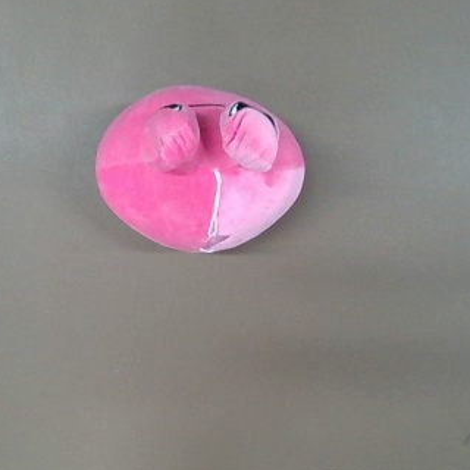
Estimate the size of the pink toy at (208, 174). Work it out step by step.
Actual size ≈ 16.9 cm
Edges: (119, 115), (275, 219)
Size in pixels = √((275 − 119)² + (219 − 115)²) = 187 px
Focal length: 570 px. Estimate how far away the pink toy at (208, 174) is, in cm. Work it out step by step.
Depth = focal length × actual size ÷ size in pixels = 570 × 16.9 ÷ 187 = 51.5 cm
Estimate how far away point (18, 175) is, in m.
0.61
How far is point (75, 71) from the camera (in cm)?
58.6
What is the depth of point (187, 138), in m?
0.43
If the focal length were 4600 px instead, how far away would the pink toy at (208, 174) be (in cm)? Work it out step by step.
Depth = focal length × actual size ÷ size in pixels = 4600 × 16.9 ÷ 187 = 415.7 cm
